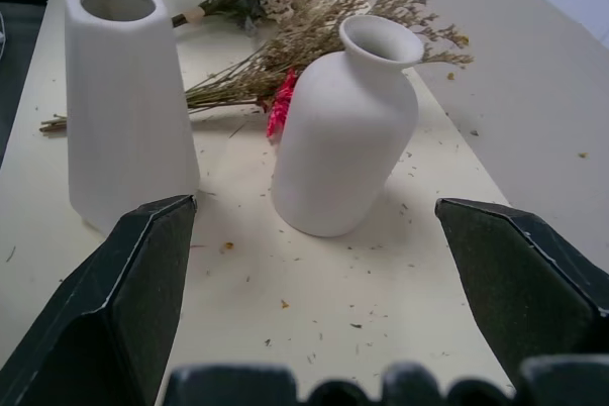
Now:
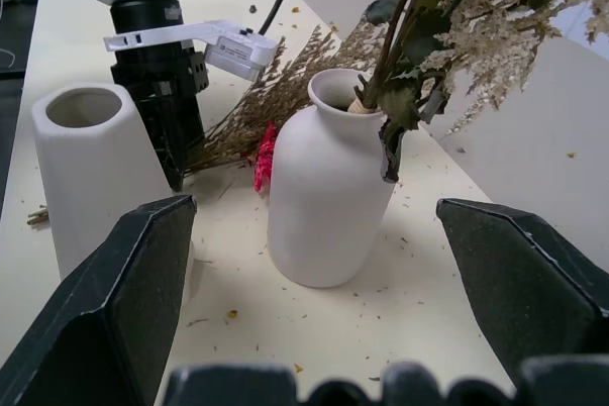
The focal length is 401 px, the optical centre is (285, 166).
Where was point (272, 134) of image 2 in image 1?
[292, 81]
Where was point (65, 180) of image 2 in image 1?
[90, 74]
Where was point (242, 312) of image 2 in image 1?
[238, 246]
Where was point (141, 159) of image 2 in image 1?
[167, 68]
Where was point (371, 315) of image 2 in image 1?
[361, 269]
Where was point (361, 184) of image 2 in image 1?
[377, 133]
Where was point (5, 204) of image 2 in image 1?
[19, 109]
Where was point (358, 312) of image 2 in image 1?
[349, 264]
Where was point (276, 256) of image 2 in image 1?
[278, 198]
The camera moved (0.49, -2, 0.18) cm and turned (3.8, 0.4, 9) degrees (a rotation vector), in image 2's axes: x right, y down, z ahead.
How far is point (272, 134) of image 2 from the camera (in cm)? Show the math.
Same point in image 1: (292, 81)
Lens distortion: small
With the camera's turn undone = (292, 81) rotated by (-3.8, -0.4, -9) degrees = (278, 109)
Disparity in y = 109 - 134 = -25 px
Pixels from centre = 109 - 166 = -57 px
Depth = (focal length × move down - pixels from centre × move ahead) / disparity = (401 × (-2) - (-57) × 0.18) / (-25) = (-802 - (-10.26)) / (-25) = -791.74 / (-25) = 31.7 cm
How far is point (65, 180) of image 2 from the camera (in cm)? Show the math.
Same point in image 1: (90, 74)
Lens distortion: small
With the camera's turn undone = (90, 74) rotated by (-3.8, -0.4, -9) degrees = (79, 133)
Disparity in y = 133 - 180 = -47 px
Pixels from centre = 133 - 166 = -33 px
Depth = (focal length × move down - pixels from centre × move ahead) / disparity = (401 × (-2) - (-33) × 0.18) / (-47) = (-802 - (-5.94)) / (-47) = -796.06 / (-47) = 16.9 cm
